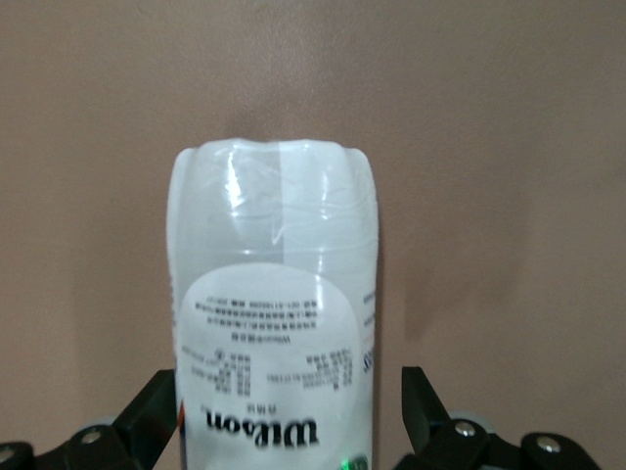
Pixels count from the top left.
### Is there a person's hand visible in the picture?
No, there is no hand in view.

### So how far away from us is the can seen at <273, 295> in this picture in millimeters? Number only.
120

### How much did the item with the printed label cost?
The photo can't tell me what it cost.

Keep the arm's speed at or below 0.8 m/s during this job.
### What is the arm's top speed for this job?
0.8 m/s

### Let me know the depth of the spot at pixel <608, 394>. [millimeters] Number only.
183

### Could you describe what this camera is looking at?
A white, plastic-wrapped cylindrical package with an upside-down printed label stands in front of a plain brownish surface. Two black gripper fingers with metal screws reach in from the bottom corners, one on each side of the package.

